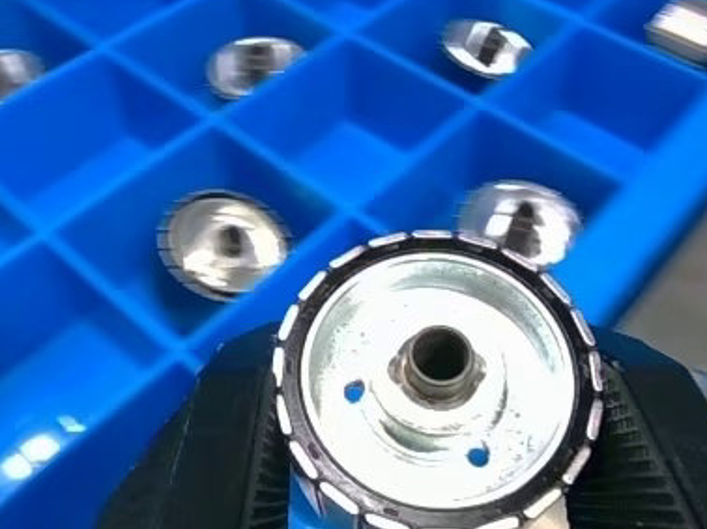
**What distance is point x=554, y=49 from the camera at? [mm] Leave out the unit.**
235

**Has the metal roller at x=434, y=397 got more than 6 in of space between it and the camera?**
No

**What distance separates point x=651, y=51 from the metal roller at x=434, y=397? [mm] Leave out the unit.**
189

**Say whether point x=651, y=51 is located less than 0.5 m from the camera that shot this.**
Yes

